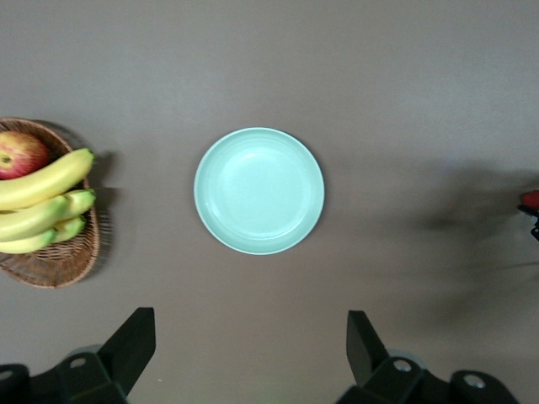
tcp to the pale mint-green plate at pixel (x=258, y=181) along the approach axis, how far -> 0.361 m ahead.
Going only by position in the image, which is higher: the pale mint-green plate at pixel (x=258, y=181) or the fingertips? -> The pale mint-green plate at pixel (x=258, y=181) is higher in the image.
